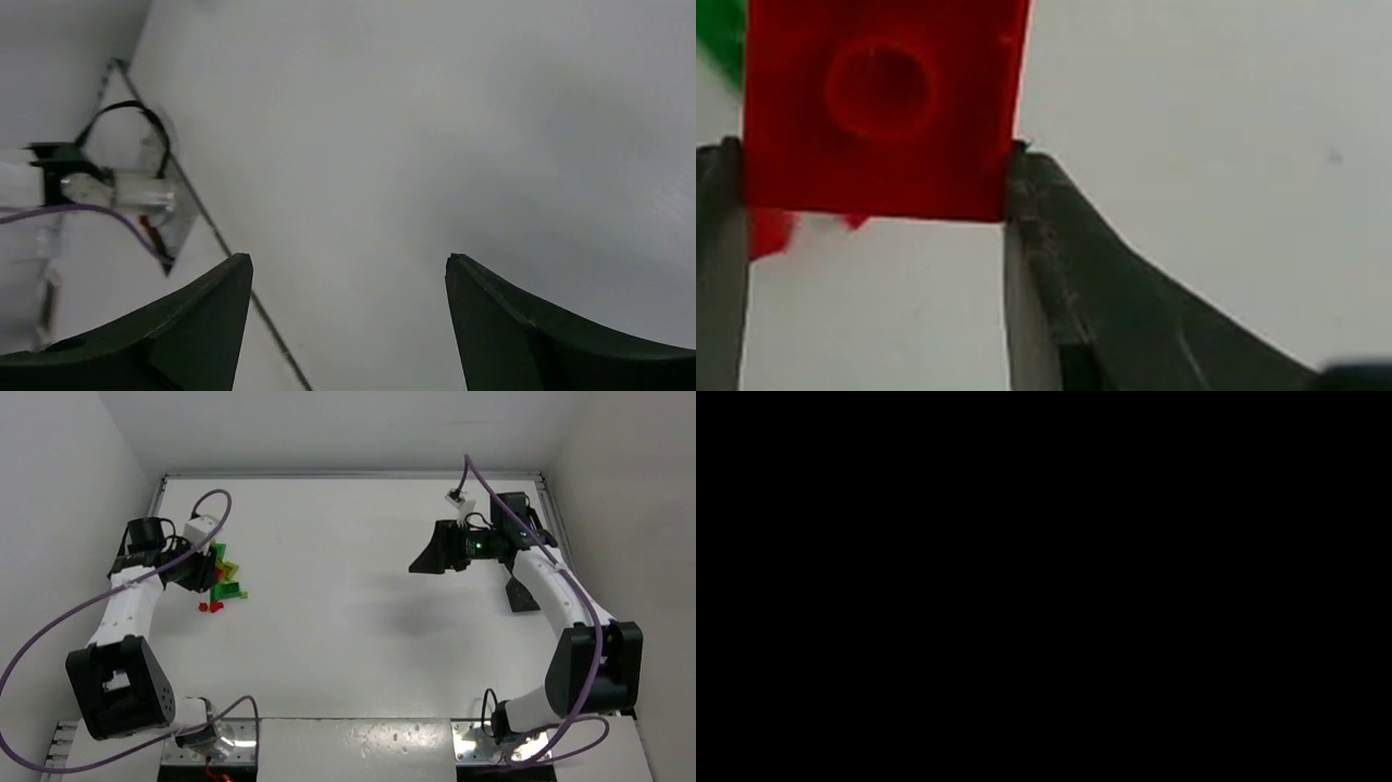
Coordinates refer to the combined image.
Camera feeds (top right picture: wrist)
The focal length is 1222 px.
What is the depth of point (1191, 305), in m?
0.096
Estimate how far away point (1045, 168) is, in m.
0.138
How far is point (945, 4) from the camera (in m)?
0.136
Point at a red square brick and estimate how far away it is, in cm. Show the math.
Position in the image: (883, 63)
Edge pixels: (746, 62), (1022, 81)
Span in pixels = √((1022 − 746)² + (81 − 62)²) = 277 px
Real span ≈ 3.1 cm
Distance = focal length × real span ÷ span in pixels = 1222 × 3.1 ÷ 277 = 13.7 cm
